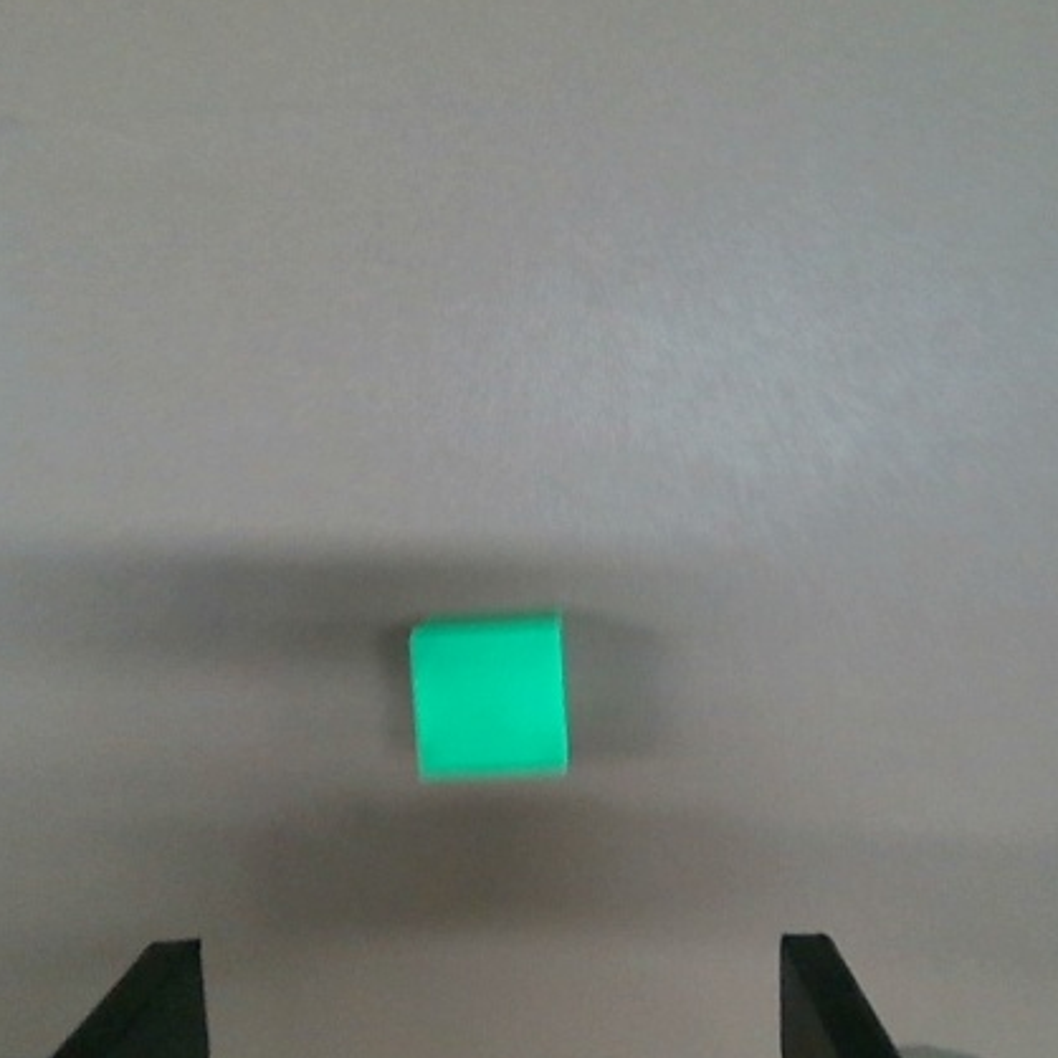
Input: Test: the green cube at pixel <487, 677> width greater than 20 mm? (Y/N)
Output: Y
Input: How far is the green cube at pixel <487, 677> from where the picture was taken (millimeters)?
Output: 229 mm
